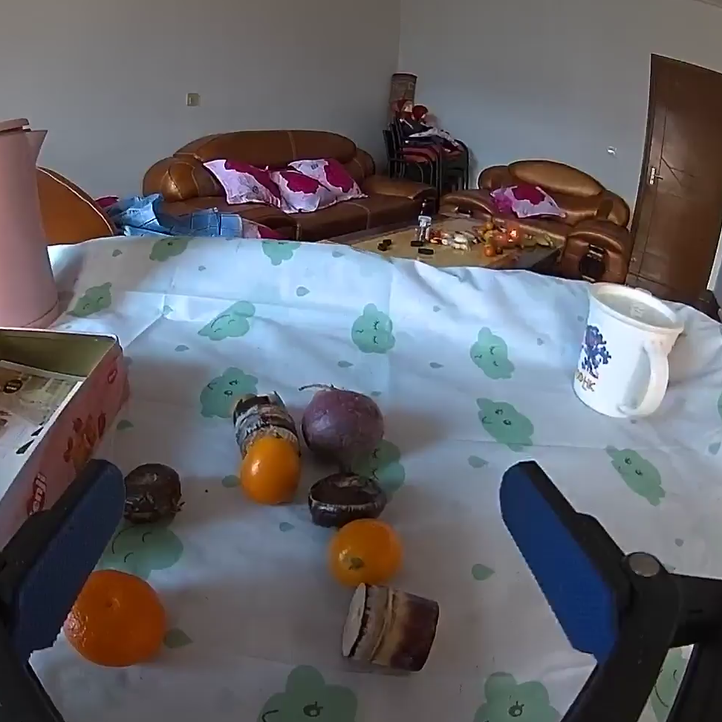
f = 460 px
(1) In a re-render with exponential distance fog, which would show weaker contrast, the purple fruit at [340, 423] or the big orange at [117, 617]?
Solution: The purple fruit.
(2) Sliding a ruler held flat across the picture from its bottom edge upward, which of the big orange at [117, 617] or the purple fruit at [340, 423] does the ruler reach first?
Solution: The big orange.
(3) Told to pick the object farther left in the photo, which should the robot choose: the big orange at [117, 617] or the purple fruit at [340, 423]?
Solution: The big orange.
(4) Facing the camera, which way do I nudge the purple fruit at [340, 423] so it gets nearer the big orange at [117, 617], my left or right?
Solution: Right.
